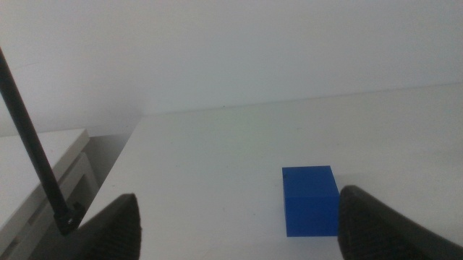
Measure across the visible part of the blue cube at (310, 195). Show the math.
Real size ≈ 7.0 cm
Endpoints: (309, 166), (312, 236)
Size in pixels = √((312 − 309)² + (236 − 166)²) = 70 px
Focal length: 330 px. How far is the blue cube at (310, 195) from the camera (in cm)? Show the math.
Distance from the camera = focal length × real size ÷ size in pixels = 330 × 7.0 ÷ 70 = 33.0 cm
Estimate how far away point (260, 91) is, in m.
0.637
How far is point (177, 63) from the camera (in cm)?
61.4
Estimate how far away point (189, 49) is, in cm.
60.1
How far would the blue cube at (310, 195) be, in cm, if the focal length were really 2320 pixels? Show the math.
Distance from the camera = focal length × real size ÷ size in pixels = 2320 × 7.0 ÷ 70 = 232.0 cm
